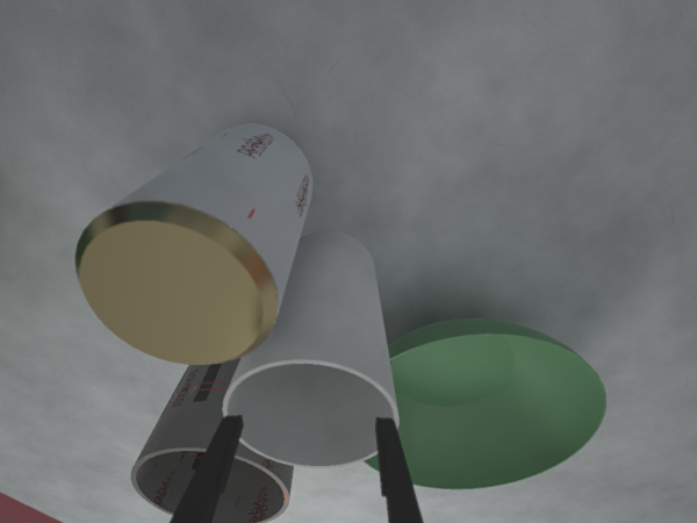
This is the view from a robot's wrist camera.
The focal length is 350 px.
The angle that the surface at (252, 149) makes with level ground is 90°.
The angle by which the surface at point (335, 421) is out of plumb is 2°.
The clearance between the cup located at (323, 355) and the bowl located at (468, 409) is 9 mm.
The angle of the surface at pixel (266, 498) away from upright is 1°.
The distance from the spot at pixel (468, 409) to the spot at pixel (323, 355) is 231 mm.
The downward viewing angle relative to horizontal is 59°.
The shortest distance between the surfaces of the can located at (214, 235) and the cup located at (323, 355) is 7 mm.
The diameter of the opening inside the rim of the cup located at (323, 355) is 72 mm.
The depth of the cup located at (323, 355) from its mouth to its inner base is 115 mm.
